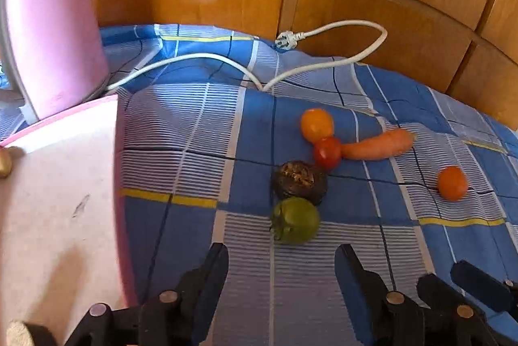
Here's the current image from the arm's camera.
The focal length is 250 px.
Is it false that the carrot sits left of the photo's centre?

Yes.

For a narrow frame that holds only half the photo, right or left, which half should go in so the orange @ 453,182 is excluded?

Left.

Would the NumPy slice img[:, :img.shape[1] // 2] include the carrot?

No.

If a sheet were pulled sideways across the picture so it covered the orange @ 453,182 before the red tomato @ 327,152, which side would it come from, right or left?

Right.

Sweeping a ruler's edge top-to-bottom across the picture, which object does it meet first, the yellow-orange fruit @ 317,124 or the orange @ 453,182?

The yellow-orange fruit.

